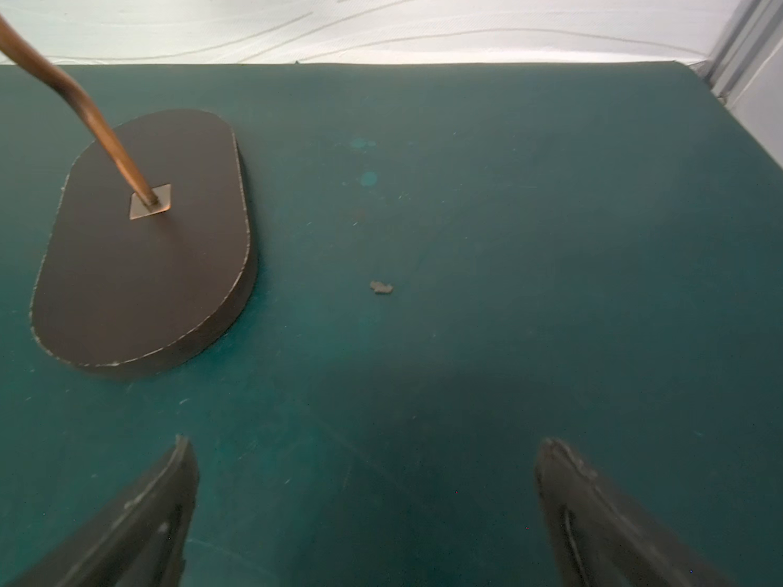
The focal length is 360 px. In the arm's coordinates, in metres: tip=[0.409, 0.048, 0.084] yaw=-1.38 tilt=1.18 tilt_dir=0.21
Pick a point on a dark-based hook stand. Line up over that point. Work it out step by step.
Dark-based hook stand: at (145, 245)
Where the gripper would land: (367, 514)
Error right in the picture ≈ -0.138 m
Error up in the picture ≈ 0.128 m
Picture right, in the arm's axes = (cos(yaw), sin(yaw)) = (cos(-1.38), sin(-1.38)) = (0.190, -0.982)
Picture up, in the arm's axes = (-sin(yaw), cos(yaw)) = (0.982, 0.190)
Move = error right × picture right + error up × picture up = -0.138 × (0.190, -0.982) + 0.128 × (0.982, 0.190) = (0.099, 0.160) m
Target = tip + move = (0.409, 0.048) + (0.099, 0.160) = (0.508, 0.208) m
Distance to move = √(0.099² + 0.160²) = 0.188 m
Lined up to begin with (within 0.02 m)? 0.188 ≥ 0.02, so no
